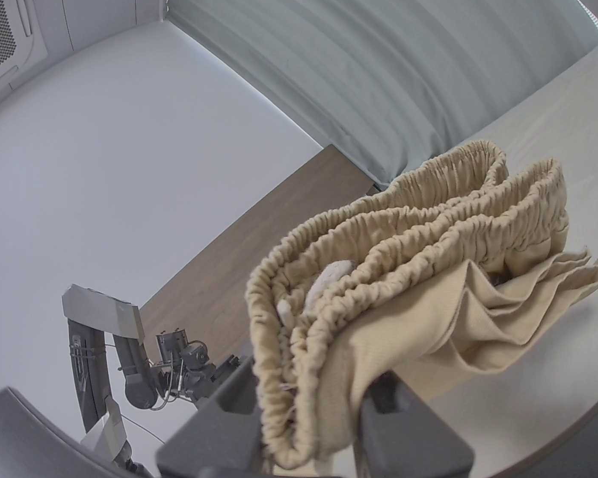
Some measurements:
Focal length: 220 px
Q: Is it the surface at (347, 65) or the surface at (336, 93) that's closer to the camera?
A: surface at (347, 65)
Q: Is distance camera to the surface at (469, 41) smaller than 1200 millimetres?
A: yes
Q: Determine whether the surface at (186, 159) is positioned at a distance of less than 2000 millimetres from the camera.
A: yes
Q: Distance of the surface at (130, 102) relative to the surface at (336, 93)? Answer in mm.
A: 1280
Q: Along the viewing direction, how far away is the surface at (130, 102)? Answer in mm.
A: 1036
Q: please estimate depth for the surface at (145, 112)
Answer in mm.
A: 1056
